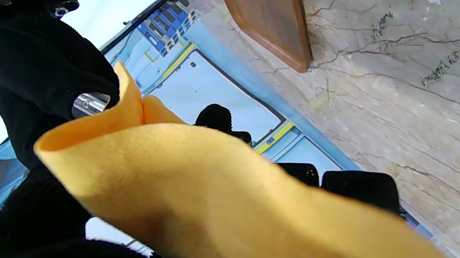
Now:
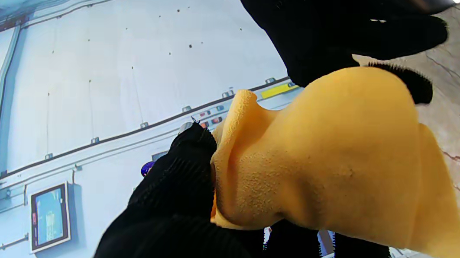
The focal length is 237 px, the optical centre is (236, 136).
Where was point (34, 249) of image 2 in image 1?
out of view
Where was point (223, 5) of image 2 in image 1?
[197, 96]
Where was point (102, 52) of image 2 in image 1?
hidden
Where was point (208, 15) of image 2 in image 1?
[188, 108]
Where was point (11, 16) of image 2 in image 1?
hidden
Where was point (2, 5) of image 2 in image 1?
hidden
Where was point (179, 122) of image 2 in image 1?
hidden
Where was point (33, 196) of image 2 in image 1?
out of view
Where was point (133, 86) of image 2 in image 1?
hidden
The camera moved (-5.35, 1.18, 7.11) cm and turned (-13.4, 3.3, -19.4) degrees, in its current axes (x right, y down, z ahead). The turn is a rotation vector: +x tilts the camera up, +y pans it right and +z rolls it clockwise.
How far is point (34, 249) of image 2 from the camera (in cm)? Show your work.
Same point in image 1: out of view, so can't triangulate
Depth ≈ 41.4 cm
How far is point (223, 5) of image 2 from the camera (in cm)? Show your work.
Same point in image 1: (197, 96)
Lens distortion: small
Without the rotation = (197, 96) rotated by (13.4, -3.3, 19.4) degrees = (206, 21)
Shift in x = 206 − 223 = -17 px
Pixels from centre = 206 − 236 = -30 px
Depth = (focal length × move right − pixels from centre × move ahead) / shift = (237 × (-5.35) − (-30) × 7.11) / (-17) = (-1267.95 − (-213.3)) / (-17) = -1054.65 / (-17) = 62.0 cm
